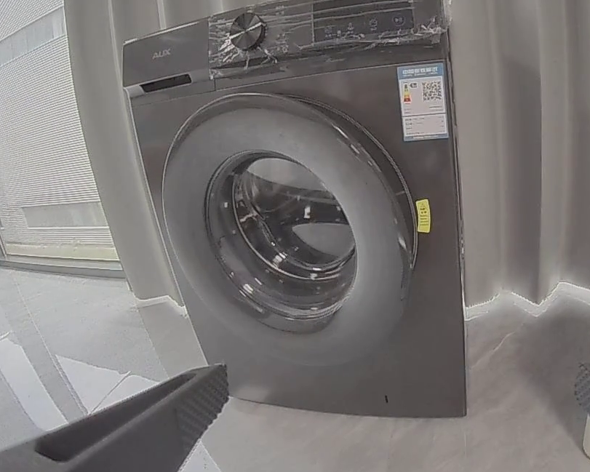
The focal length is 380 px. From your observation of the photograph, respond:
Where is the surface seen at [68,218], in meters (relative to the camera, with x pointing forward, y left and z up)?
(2.020, 1.253, 0.062)

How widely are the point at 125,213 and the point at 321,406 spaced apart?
100.1 centimetres

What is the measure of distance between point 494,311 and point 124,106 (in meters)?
1.364

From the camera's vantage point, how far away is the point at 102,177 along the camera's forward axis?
1362mm

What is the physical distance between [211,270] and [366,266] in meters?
0.314

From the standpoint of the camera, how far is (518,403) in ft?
2.310

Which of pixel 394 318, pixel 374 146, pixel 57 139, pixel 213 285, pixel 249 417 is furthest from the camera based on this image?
pixel 57 139

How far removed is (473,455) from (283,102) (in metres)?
0.733

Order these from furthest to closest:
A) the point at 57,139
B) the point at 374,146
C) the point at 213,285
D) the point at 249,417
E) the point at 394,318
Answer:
1. the point at 57,139
2. the point at 249,417
3. the point at 213,285
4. the point at 394,318
5. the point at 374,146

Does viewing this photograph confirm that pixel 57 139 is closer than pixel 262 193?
No

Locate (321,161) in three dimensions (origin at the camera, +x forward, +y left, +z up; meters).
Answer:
(0.570, -0.038, 0.113)

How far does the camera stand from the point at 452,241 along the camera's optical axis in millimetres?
558

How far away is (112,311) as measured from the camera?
1.535m

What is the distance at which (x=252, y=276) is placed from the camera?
76.8 cm

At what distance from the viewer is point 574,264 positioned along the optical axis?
3.027ft

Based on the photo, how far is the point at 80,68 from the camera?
1.212 meters

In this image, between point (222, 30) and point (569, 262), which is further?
point (569, 262)

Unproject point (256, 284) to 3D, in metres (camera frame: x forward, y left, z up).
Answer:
(0.768, 0.077, -0.095)

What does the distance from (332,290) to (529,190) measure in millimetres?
594

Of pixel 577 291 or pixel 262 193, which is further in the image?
pixel 577 291

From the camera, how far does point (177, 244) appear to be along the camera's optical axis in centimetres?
73.3

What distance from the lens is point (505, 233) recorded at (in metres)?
0.965

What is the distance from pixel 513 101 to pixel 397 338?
65.2 centimetres
